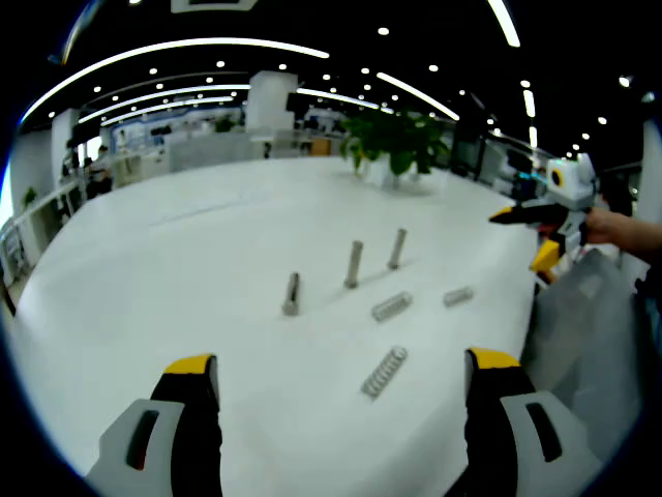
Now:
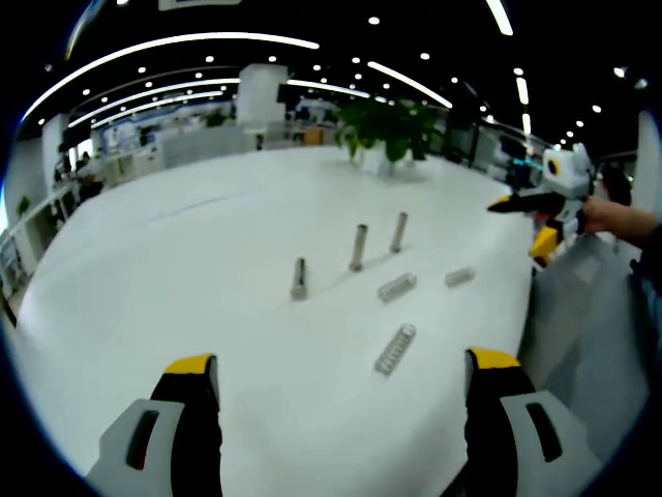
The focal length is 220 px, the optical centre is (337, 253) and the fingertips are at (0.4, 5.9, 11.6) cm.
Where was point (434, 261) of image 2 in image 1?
[433, 279]
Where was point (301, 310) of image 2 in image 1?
[293, 326]
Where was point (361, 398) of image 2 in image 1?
[347, 419]
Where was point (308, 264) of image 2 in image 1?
[302, 279]
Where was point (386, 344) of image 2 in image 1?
[376, 365]
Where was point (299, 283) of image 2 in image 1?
[291, 299]
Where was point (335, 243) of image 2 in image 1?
[332, 257]
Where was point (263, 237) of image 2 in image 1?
[260, 249]
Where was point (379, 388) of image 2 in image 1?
[367, 409]
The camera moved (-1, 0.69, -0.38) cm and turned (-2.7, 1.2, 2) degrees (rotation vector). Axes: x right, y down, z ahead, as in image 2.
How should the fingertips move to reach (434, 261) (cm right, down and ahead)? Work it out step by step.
Same point in image 1: (433, 279)
Lens distortion: small
With the camera's turn undone = (433, 279) rotated by (2.7, -1.2, -2) degrees = (428, 265)
Disparity in x = 428 − 434 = -6 px, too small to triangulate
Depth ≈ 30.1 cm
Right of the camera ≈ 14.4 cm
Down from the camera ≈ 1.1 cm
Offset = (right, down, depth) − fingertips = (14.4, 1.1, 30.1) − (0.4, 5.9, 11.6) = (14.0, -4.8, 18.5) cm
Is that point where the fingertips would close? no
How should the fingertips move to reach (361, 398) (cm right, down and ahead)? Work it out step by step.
Same point in image 1: (347, 419)
Lens distortion: too large to triangulate
Depth ≈ 13.8 cm
Right of the camera ≈ 1.8 cm
Down from the camera ≈ 10.8 cm
Offset = (right, down, depth) − fingertips = (1.8, 10.8, 13.8) − (0.4, 5.9, 11.6) = (1.4, 4.9, 2.2) cm
Is that point where the fingertips would close? no
